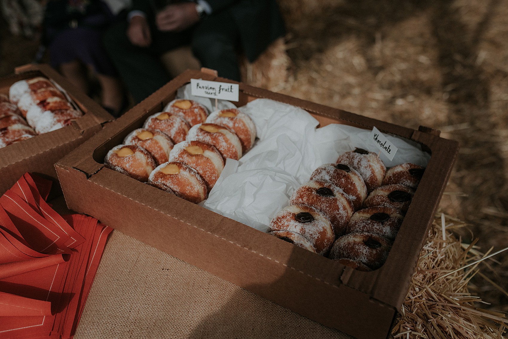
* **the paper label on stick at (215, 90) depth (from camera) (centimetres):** 75.5
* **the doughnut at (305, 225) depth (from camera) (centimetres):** 58.0
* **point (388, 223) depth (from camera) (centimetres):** 59.4
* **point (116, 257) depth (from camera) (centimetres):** 63.2
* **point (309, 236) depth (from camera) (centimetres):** 57.8
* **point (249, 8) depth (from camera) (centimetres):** 113.0
